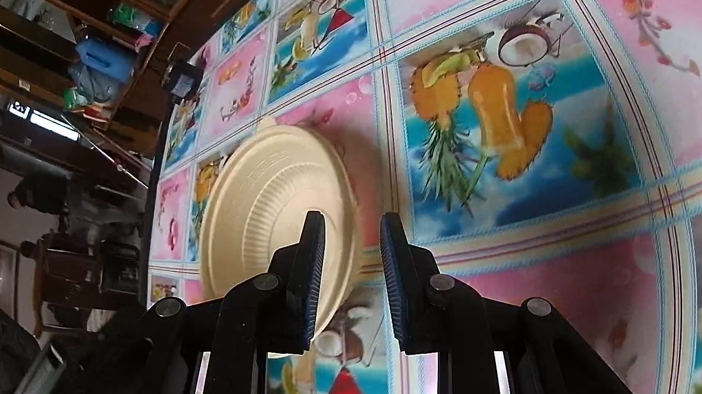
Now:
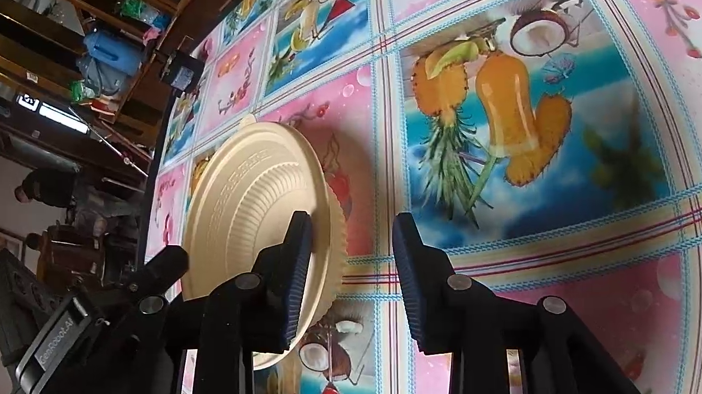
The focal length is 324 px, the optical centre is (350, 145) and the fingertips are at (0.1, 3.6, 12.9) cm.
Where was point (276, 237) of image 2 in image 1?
[291, 237]
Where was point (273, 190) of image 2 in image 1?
[285, 192]
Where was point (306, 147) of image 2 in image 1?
[327, 148]
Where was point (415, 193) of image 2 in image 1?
[417, 189]
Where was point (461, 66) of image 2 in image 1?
[454, 76]
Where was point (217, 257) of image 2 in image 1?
[234, 258]
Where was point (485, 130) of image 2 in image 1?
[477, 133]
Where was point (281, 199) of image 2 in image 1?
[293, 199]
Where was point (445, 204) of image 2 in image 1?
[443, 198]
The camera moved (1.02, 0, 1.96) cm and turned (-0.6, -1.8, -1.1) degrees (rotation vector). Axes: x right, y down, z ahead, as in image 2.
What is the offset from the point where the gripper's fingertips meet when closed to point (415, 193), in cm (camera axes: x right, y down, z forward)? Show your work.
Match in image 1: (417, 189)
Lens distortion: small
Corrected for the turn = (417, 189) rotated by (0.6, 1.8, 1.1) degrees = (427, 187)
Disparity in x = 427 - 415 = 12 px
Pixels from centre = 427 - 350 = 77 px
Depth = (focal length * move right - pixels from centre * move ahead) / disparity = (324 * 1.02 - 77 * 1.96) / 12 = (330.48 - 150.92) / 12 = 179.56 / 12 = 15.0 cm
Right of the camera = (x - centre x) * depth / focal length = (415 - 350) * 15.0 / 324 = 3.0 cm
Down from the camera = (y - centre y) * depth / focal length = (193 - 145) * 15.0 / 324 = 2.2 cm
From the fingertips = (right, down, depth) - fingertips = (3.0, 2.2, 15.0) - (0.1, 3.6, 12.9) = (2.9, -1.4, 2.1) cm
Between the fingers? no
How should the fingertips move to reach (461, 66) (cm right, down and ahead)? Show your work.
Match in image 1: (454, 76)
Lens distortion: small
Corrected for the turn = (454, 76) rotated by (0.6, 1.8, 1.1) degrees = (467, 74)
Disparity in y = 74 - 66 = 8 px, too small to triangulate
Estimated depth: about 16.4 cm
Right of the camera: about 6.0 cm
Down from the camera: about -4.3 cm
From the fingertips = (right, down, depth) - fingertips = (6.0, -4.3, 16.4) - (0.1, 3.6, 12.9) = (5.9, -7.9, 3.5) cm
Between the fingers? no
